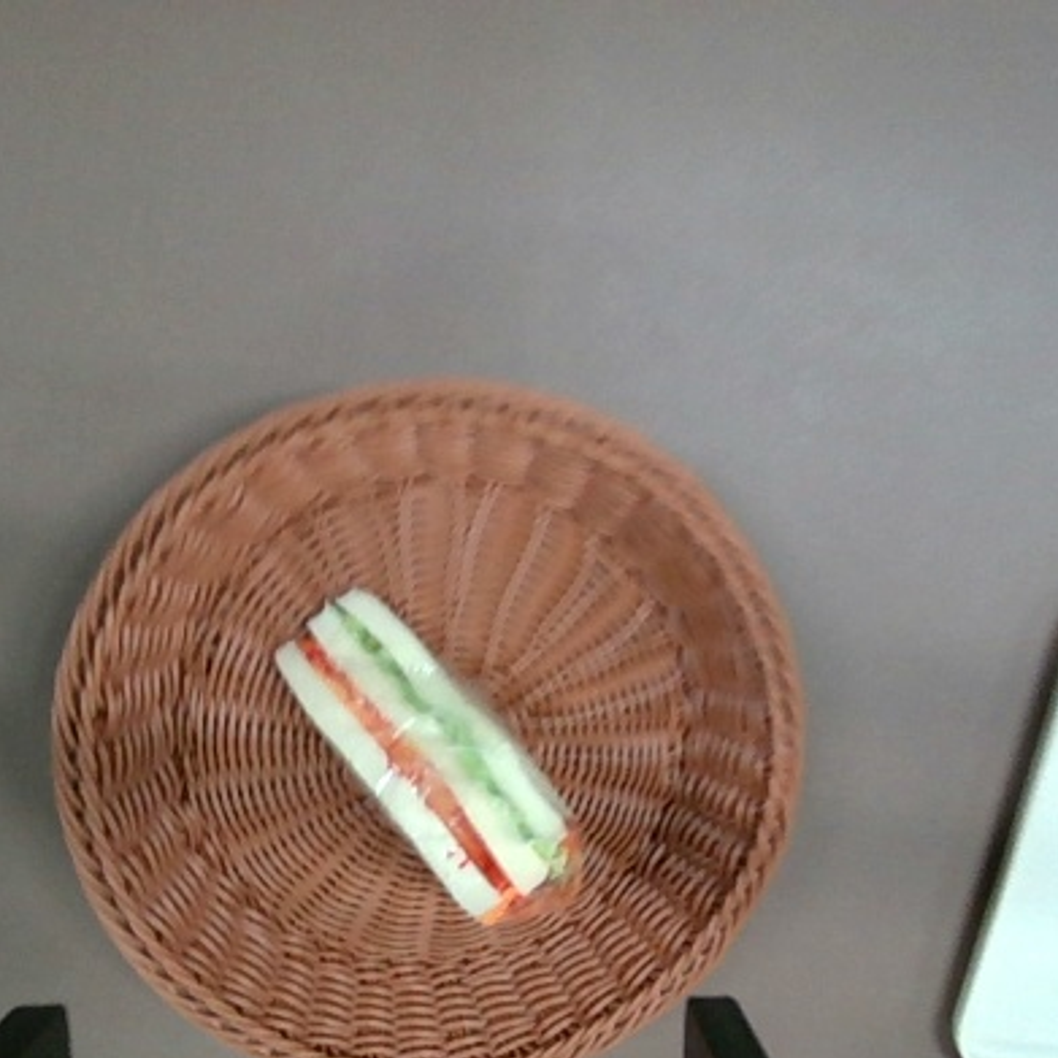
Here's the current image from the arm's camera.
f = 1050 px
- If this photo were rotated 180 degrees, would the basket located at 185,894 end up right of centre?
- Yes.
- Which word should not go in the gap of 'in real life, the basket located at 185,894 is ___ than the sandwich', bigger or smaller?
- Smaller.
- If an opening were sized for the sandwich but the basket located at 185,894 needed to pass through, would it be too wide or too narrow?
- Too narrow.
